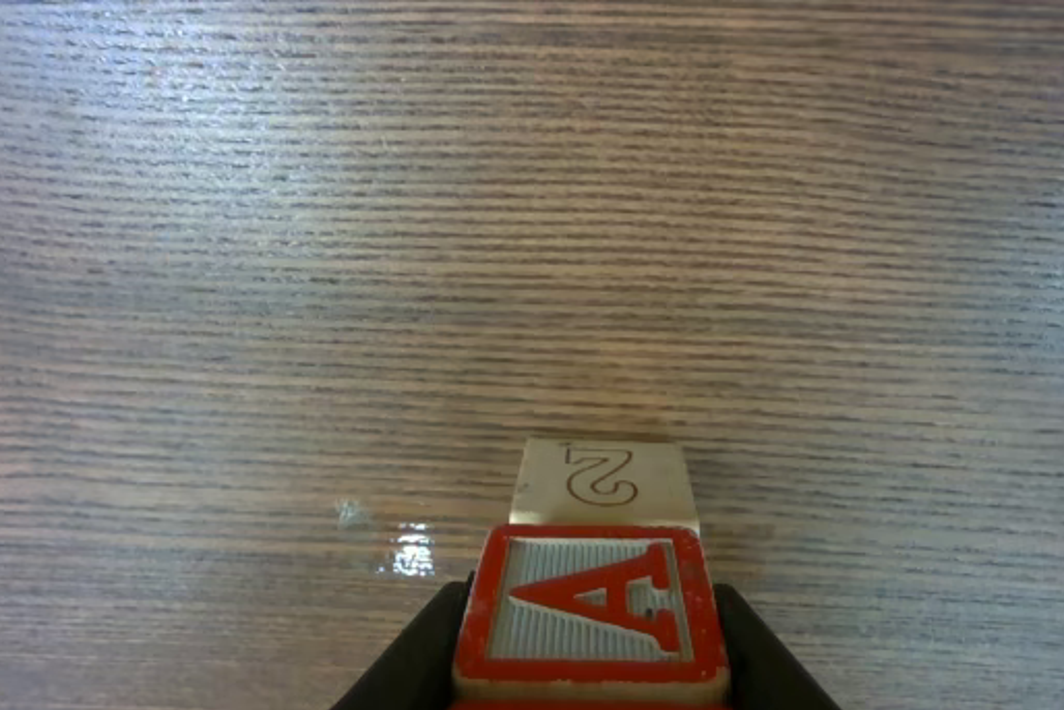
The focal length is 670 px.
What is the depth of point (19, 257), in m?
0.12
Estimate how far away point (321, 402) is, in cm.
13.1
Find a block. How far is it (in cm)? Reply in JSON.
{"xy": [593, 483], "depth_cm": 11.4}
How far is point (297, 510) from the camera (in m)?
0.14
